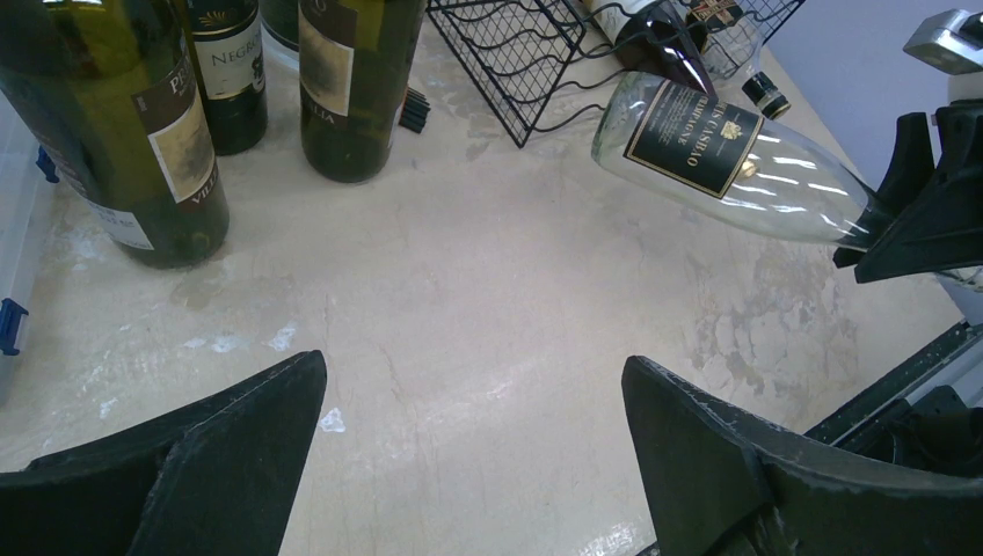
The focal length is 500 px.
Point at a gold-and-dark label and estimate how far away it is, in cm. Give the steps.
Location: (694, 133)
Endpoints: (644, 114), (744, 159)
Span in pixels = √((744 - 644)² + (159 - 114)²) = 110 px
True span ≈ 7.8 cm
Depth = focal length × true span / span in pixels = 500 × 7.8 / 110 = 35.5 cm
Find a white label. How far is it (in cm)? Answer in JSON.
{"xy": [117, 220], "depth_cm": 28.0}
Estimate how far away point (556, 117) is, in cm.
54.2
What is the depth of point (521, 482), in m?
0.37
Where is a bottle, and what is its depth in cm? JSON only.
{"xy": [96, 78], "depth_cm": 20.1}
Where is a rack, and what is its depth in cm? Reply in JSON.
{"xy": [521, 41], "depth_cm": 57.1}
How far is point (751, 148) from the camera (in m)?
0.36
